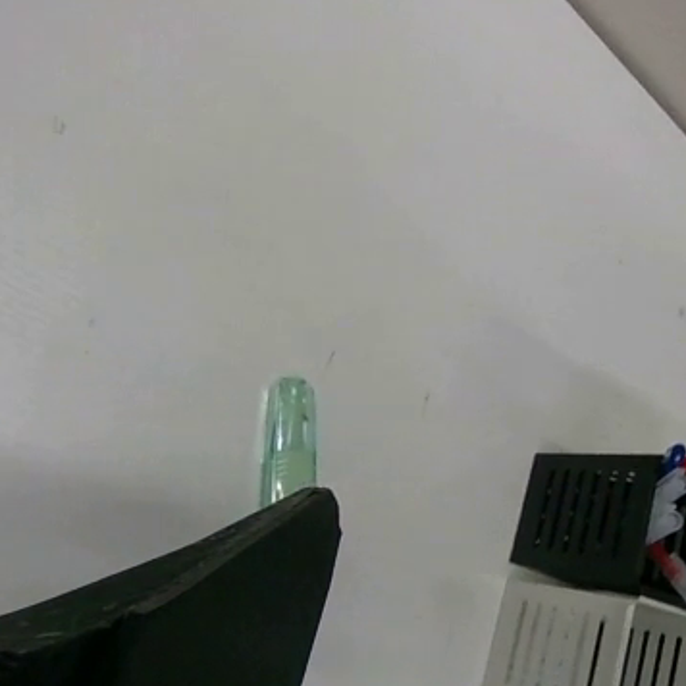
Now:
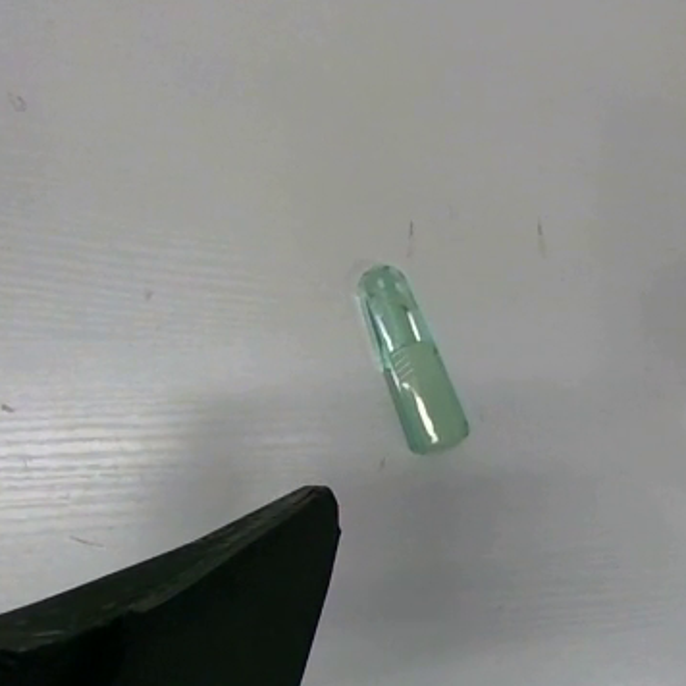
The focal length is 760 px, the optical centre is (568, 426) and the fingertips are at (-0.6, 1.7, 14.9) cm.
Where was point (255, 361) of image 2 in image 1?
[158, 415]
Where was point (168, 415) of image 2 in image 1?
[68, 443]
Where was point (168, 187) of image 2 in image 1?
[150, 244]
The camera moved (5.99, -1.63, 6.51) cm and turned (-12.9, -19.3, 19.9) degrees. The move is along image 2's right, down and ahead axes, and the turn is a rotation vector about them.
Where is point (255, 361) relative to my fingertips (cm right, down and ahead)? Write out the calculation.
Match in image 1: (158, 415)
Lens distortion: small
Corrected for the turn = (158, 415) rotated by (12.9, 19.3, -19.9) degrees = (431, 340)
Shift in x = 431 − 255 = 176 px
Pixels from centre = 431 − 568 = -137 px
Depth = (focal length × move right − pixels from centre × move ahead) / shift = (760 × 5.99 − (-137) × 6.51) / 176 = (4552.4 − (-891.87)) / 176 = 5444.27 / 176 = 30.9 cm
Right of the camera = (x − centre x) × depth / focal length = (255 − 568) × 30.9 / 760 = -12.7 cm
Down from the camera = (y − centre y) × depth / focal length = (361 − 426) × 30.9 / 760 = -2.6 cm
Offset = (right, down, depth) − fingertips = (-12.7, -2.6, 30.9) − (-0.6, 1.7, 14.9) = (-12.1, -4.3, 16.0) cm
Would closing now pinch that exact spot? no
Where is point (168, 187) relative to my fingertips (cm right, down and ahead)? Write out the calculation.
Match in image 1: (150, 244)
Lens distortion: small
Corrected for the turn = (150, 244) rotated by (12.9, 19.3, -19.9) degrees = (362, 194)
Shift in x = 362 − 168 = 194 px
Pixels from centre = 362 − 568 = -206 px
Depth = (focal length × move right − pixels from centre × move ahead) / shift = (760 × 5.99 − (-206) × 6.51) / 194 = (4552.4 − (-1341.06)) / 194 = 5893.46 / 194 = 30.4 cm
Right of the camera ≈ -16.2 cm
Down from the camera ≈ -9.7 cm
Offset = (right, down, depth) − fingertips = (-16.2, -9.7, 30.4) − (-0.6, 1.7, 14.9) = (-15.6, -11.4, 15.5) cm
Would closing now pinch that exact spot? no
